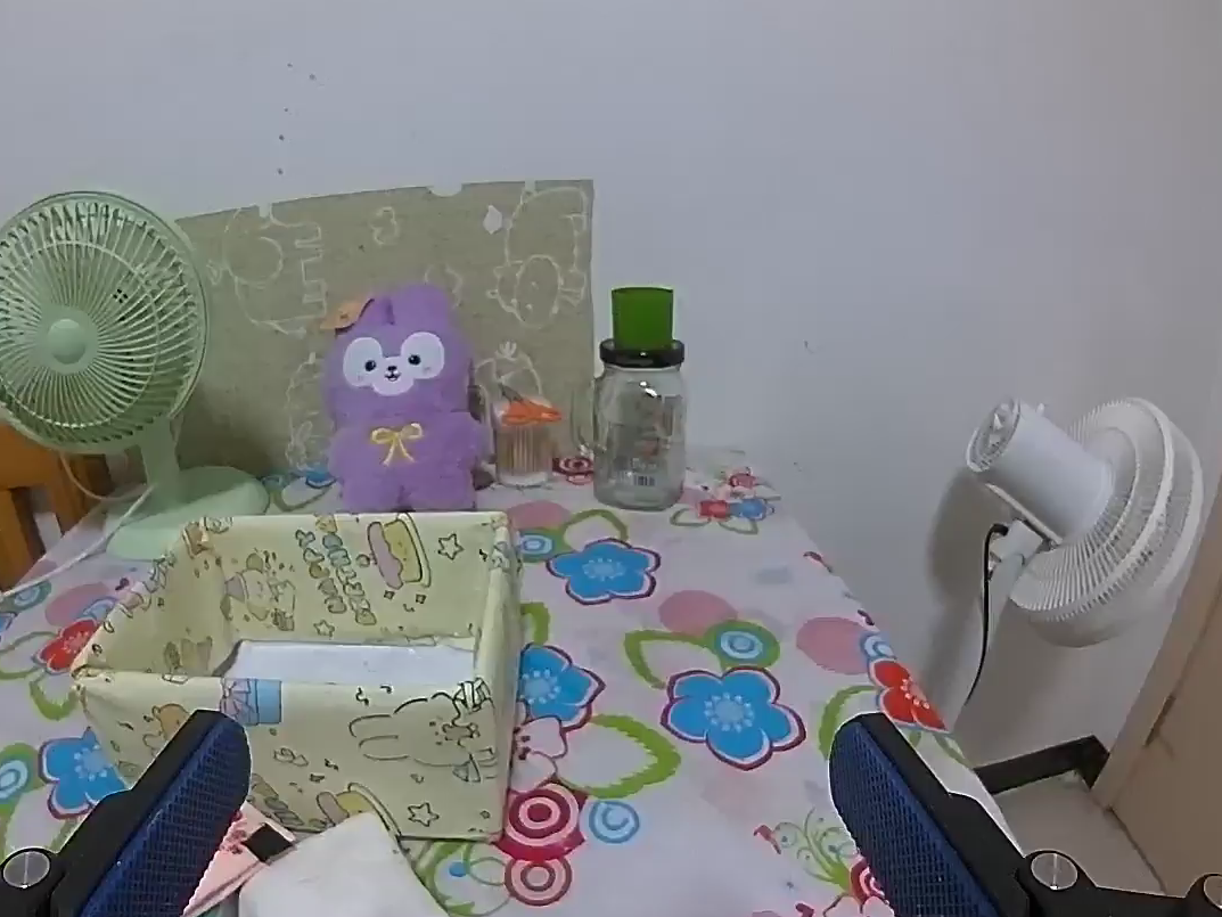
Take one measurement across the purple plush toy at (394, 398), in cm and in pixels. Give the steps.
True span ≈ 12.6 cm
Edges: (327, 402), (467, 395)
Apparent span = √((467 - 327)² + (402 - 395)²) = 140 px
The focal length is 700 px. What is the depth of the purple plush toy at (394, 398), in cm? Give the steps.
Distance from the camera = focal length · true span / apparent span = 700 · 12.6 / 140 = 63.0 cm
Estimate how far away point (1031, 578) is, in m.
0.620
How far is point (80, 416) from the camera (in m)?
0.462
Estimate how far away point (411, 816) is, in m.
0.288
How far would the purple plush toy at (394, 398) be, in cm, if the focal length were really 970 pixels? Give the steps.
Distance from the camera = focal length · true span / apparent span = 970 · 12.6 / 140 = 87.3 cm
